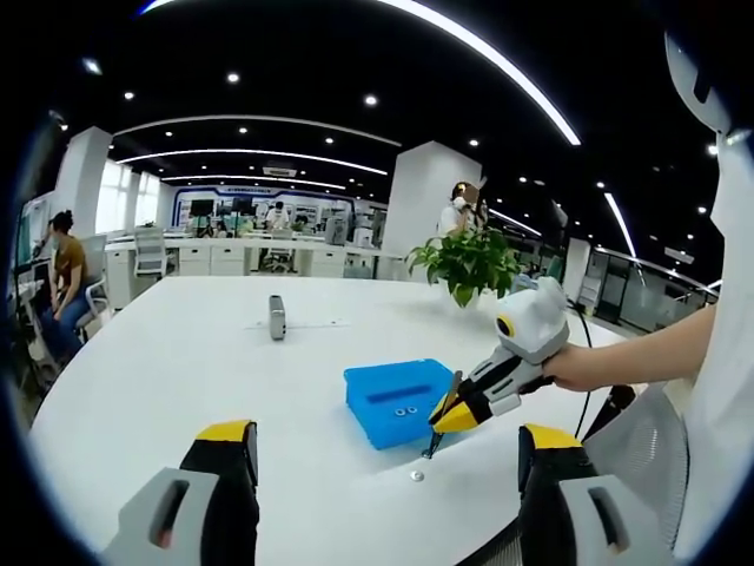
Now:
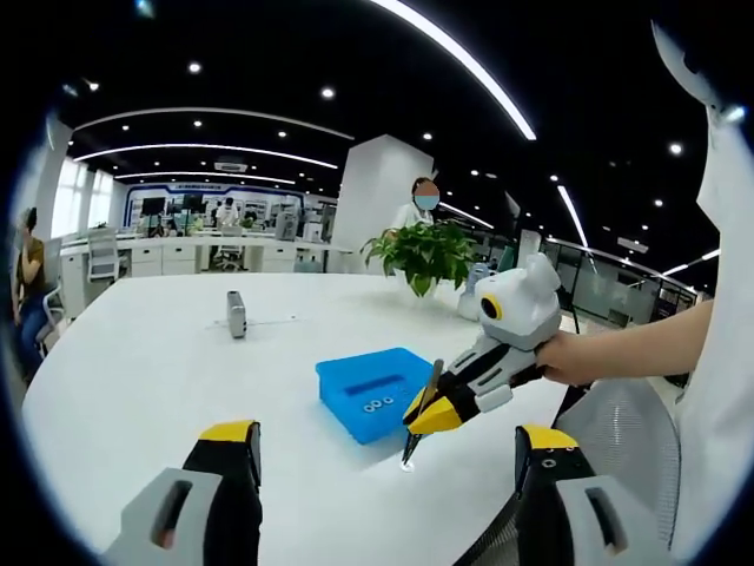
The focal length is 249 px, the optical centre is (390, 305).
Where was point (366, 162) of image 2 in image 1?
[415, 168]
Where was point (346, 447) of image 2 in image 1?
[366, 451]
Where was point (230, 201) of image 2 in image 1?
[280, 204]
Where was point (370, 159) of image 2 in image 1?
[418, 166]
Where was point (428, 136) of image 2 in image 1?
[474, 142]
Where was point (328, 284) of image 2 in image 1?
[370, 291]
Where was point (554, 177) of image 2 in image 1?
[600, 184]
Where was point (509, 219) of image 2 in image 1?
[557, 228]
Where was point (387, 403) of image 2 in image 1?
[410, 413]
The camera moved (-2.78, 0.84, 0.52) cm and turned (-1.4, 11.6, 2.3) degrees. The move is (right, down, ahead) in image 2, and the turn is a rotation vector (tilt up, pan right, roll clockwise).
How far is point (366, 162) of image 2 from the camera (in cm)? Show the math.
In image 1: (415, 168)
Lens distortion: too large to triangulate
Depth ~ 293.5 cm
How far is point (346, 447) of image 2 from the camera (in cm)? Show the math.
In image 1: (366, 451)
Lens distortion: too large to triangulate
Depth ~ 24.8 cm
